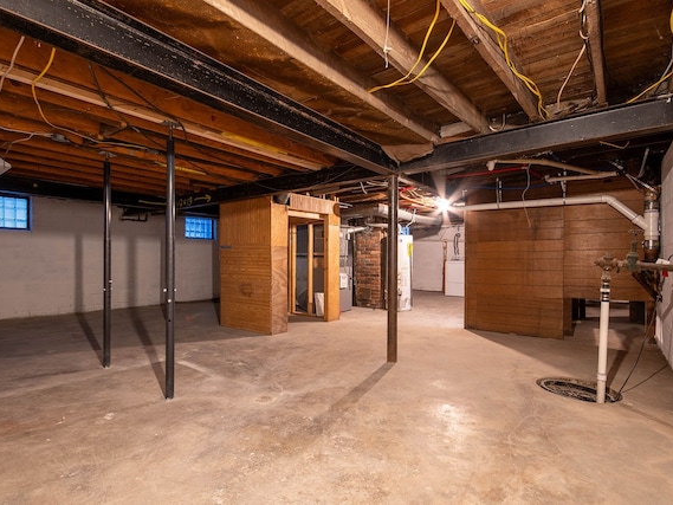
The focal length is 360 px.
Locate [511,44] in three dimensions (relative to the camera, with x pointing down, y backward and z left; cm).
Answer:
(-116, -200, -97)

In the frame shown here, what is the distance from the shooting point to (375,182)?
15.8 feet

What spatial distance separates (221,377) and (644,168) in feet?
15.7

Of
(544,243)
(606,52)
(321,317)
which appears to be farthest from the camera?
(321,317)

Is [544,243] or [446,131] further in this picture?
[544,243]

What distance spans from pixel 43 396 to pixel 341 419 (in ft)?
7.28

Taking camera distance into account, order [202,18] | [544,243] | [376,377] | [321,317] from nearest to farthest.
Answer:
[202,18] → [376,377] → [544,243] → [321,317]

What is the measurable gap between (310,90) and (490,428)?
238 centimetres

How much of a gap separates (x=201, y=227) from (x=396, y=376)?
22.2ft

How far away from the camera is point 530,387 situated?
286cm

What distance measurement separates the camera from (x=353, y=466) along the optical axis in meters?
1.78

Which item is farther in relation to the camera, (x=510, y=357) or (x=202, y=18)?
(x=510, y=357)

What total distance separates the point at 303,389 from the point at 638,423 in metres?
2.21

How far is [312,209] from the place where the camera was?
5.40 m

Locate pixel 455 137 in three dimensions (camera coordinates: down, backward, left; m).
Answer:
(-1.03, -3.21, -1.07)

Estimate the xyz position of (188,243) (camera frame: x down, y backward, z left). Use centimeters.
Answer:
(-22, -812, 335)

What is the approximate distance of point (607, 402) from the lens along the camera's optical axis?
256 centimetres

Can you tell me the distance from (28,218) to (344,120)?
6.08 metres

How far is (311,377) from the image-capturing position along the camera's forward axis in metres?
3.05

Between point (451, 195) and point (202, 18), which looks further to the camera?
point (451, 195)

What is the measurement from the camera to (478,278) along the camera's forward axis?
199 inches

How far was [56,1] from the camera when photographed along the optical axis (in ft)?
4.41

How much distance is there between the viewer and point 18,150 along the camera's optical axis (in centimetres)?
367
